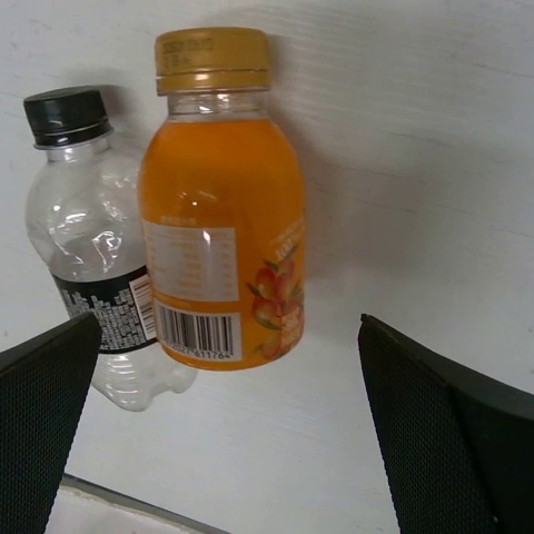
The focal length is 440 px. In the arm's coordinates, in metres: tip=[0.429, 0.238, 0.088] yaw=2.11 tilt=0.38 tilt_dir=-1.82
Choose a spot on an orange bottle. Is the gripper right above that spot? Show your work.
Orange bottle: at (221, 195)
Spot straight below the gripper: (231, 313)
Error right in the picture ≈ -0.007 m
Error up in the picture ≈ 0.039 m
Picture right, in the arm's axes = (cos(yaw), sin(yaw)) = (cos(2.11), sin(2.11)) = (-0.513, 0.858)
Picture up, in the arm's axes = (-sin(yaw), cos(yaw)) = (-0.858, -0.513)
Move = error right × picture right + error up × picture up = -0.007 × (-0.513, 0.858) + 0.039 × (-0.858, -0.513) = (-0.030, -0.026) m
Target = tip + move = (0.429, 0.238) + (-0.030, -0.026) = (0.399, 0.212) m
Length of the move = √((-0.030)² + (-0.026)²) = 0.040 m
Lined up (within 0.02 m)? 0.040 ≥ 0.02, so no
